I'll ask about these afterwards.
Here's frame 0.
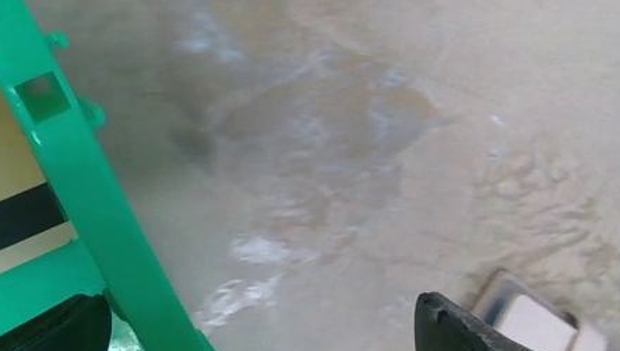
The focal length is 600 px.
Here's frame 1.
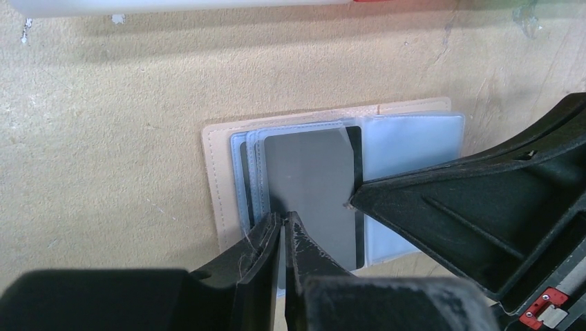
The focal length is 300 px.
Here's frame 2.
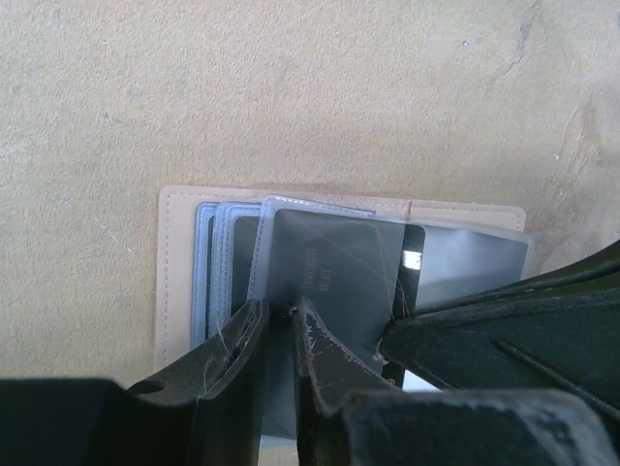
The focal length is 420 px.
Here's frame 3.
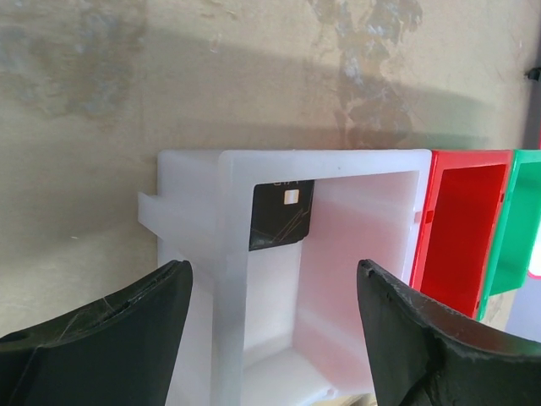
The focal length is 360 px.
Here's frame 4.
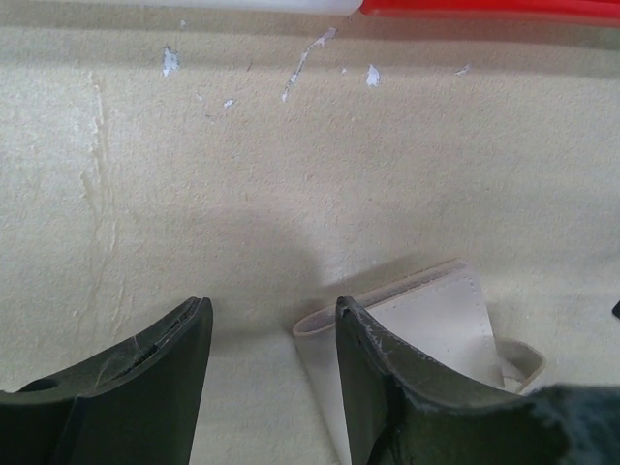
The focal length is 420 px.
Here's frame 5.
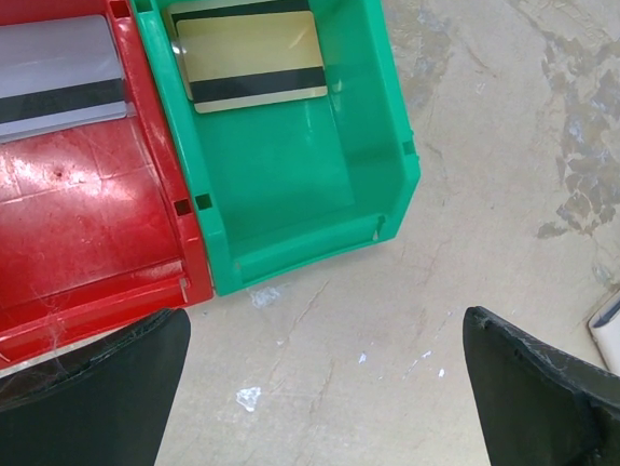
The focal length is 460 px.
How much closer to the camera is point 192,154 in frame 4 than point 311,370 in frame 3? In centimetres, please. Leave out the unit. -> 10.2
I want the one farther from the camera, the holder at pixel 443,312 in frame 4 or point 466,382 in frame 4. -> holder at pixel 443,312 in frame 4
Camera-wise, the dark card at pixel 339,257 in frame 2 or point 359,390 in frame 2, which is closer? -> point 359,390 in frame 2
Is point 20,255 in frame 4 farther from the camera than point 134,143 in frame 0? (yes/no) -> no
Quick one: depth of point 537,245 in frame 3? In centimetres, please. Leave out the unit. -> 49.4
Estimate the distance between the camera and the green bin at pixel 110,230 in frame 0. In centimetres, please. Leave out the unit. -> 11.9
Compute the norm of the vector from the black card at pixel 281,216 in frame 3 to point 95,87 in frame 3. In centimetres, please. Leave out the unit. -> 11.6
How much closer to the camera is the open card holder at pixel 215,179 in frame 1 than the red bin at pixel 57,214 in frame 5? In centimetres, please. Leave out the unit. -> 12.6
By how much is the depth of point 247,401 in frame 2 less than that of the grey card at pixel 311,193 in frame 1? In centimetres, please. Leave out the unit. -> 6.8
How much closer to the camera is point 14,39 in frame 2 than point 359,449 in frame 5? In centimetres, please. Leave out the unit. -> 21.9
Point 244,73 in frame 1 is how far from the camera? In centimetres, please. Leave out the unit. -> 14.5
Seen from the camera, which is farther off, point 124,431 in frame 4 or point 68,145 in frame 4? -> point 68,145 in frame 4
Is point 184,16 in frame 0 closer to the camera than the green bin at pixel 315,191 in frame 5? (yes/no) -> yes
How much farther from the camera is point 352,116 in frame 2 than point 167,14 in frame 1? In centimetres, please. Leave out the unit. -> 4.3
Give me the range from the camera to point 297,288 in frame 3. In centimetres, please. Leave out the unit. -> 25.6
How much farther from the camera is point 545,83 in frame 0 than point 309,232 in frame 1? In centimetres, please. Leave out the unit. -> 8.0
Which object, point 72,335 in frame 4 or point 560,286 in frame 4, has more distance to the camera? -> point 560,286 in frame 4
